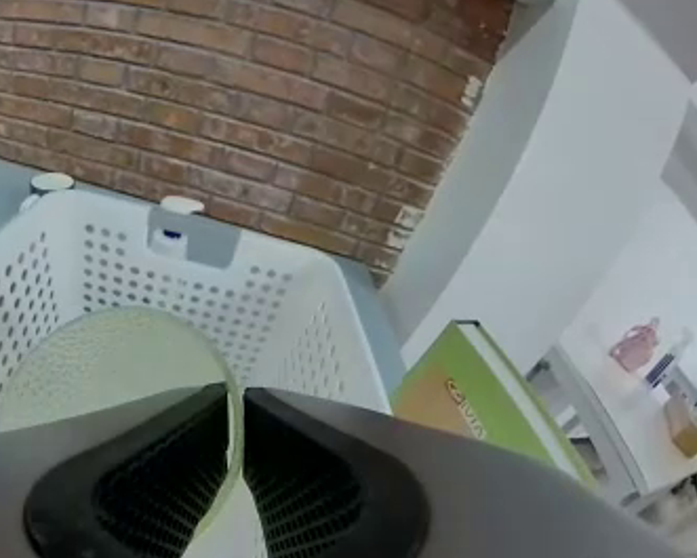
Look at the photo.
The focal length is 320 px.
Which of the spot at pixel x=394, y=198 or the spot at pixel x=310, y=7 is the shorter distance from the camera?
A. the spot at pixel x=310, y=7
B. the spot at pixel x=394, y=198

A

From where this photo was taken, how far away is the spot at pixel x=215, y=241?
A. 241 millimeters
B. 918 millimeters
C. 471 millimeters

A

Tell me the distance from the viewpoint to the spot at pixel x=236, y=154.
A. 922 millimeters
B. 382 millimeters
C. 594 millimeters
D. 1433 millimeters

C

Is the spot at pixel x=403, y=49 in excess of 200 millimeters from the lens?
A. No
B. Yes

B

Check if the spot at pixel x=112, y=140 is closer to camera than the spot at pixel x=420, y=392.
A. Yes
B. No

B

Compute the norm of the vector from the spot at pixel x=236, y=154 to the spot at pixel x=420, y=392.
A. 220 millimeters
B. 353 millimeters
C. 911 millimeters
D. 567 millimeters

D

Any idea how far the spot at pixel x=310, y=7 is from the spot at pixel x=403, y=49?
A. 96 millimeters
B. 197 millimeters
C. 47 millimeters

B

